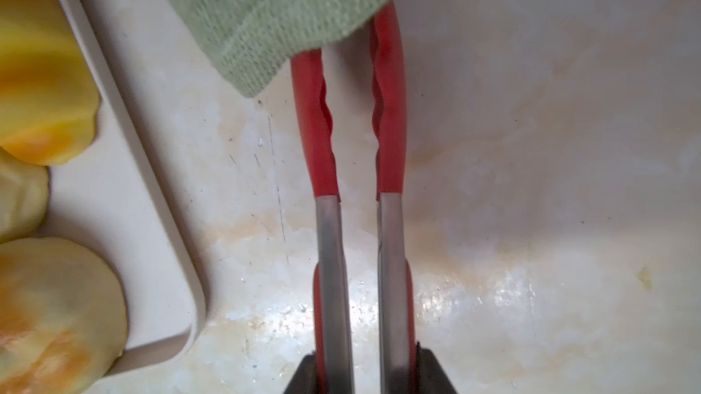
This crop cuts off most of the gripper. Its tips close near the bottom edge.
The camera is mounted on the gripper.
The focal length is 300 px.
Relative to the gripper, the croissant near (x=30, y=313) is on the left.
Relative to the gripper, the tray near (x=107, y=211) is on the left.
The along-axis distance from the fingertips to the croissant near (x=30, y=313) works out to 1.6 in.
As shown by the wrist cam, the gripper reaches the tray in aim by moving up.
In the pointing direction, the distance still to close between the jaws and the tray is 3.3 in.
